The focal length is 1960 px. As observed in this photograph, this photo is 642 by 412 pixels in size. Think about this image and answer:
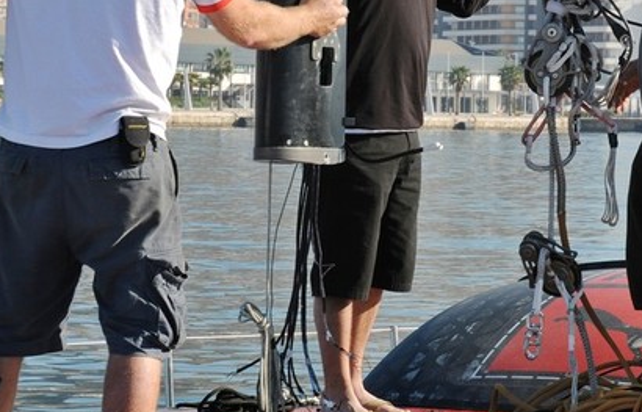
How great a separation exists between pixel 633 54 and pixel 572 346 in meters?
1.10

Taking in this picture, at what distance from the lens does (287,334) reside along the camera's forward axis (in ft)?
18.8

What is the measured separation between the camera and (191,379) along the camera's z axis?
17.4 metres

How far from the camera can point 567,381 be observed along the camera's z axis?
17.4 feet

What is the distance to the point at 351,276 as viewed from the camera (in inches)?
227

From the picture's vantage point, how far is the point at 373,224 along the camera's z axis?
19.0 feet

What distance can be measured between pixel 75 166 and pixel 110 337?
0.38 m

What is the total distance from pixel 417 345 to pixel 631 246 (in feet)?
4.69

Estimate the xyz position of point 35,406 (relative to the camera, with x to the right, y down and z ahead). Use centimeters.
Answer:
(-216, 152, 1514)

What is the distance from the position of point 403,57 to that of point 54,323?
178 centimetres

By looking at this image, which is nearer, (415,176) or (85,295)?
(415,176)

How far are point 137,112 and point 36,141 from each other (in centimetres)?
23

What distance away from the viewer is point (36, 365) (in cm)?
1767

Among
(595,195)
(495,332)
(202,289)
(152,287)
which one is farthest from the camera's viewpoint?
(595,195)

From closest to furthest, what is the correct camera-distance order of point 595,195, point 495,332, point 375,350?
point 495,332 < point 375,350 < point 595,195

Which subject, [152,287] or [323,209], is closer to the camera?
[152,287]

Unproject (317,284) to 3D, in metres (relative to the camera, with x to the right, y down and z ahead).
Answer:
(-0.01, 0.23, 5.85)

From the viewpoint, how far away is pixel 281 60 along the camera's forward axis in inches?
209

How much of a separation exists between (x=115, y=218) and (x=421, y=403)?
235cm

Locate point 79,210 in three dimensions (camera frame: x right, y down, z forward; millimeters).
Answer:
(-526, 10, 4324)

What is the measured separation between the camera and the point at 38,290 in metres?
4.43

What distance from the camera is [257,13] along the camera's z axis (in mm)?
4684
